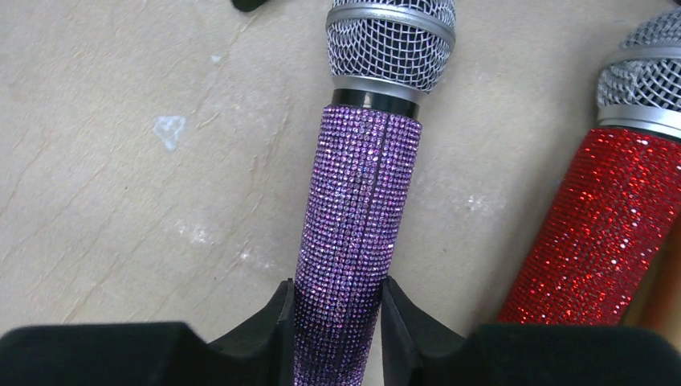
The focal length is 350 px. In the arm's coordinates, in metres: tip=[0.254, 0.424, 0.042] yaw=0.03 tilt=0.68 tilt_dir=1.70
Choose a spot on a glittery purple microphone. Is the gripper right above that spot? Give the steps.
Glittery purple microphone: at (391, 35)
Where the gripper would land: (341, 283)
Error right in the image ≈ 0.019 m
Error up in the image ≈ 0.088 m
Image right, in the arm's axes = (cos(yaw), sin(yaw)) = (cos(0.03), sin(0.03)) = (1.000, 0.030)
Image up, in the arm's axes = (-sin(yaw), cos(yaw)) = (-0.030, 1.000)
Move = error right · image right + error up · image up = 0.019 · (1.000, 0.030) + 0.088 · (-0.030, 1.000) = (0.016, 0.089) m
New position = tip + move = (0.254, 0.424) + (0.016, 0.089) = (0.270, 0.513) m
Distance to move = √(0.016² + 0.089²) = 0.090 m
Lined up (within 0.02 m)? 0.090 ≥ 0.02, so no
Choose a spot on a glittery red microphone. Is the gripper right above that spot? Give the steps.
Glittery red microphone: at (616, 207)
Where the gripper would land: (341, 283)
Error right in the image ≈ 0.104 m
Error up in the image ≈ 0.032 m
Image right, in the arm's axes = (cos(yaw), sin(yaw)) = (cos(0.03), sin(0.03)) = (1.000, 0.030)
Image up, in the arm's axes = (-sin(yaw), cos(yaw)) = (-0.030, 1.000)
Move = error right · image right + error up · image up = 0.104 · (1.000, 0.030) + 0.032 · (-0.030, 1.000) = (0.103, 0.035) m
New position = tip + move = (0.254, 0.424) + (0.103, 0.035) = (0.357, 0.459) m
Distance to move = √(0.103² + 0.035²) = 0.109 m
Lined up (within 0.02 m)? 0.109 ≥ 0.02, so no
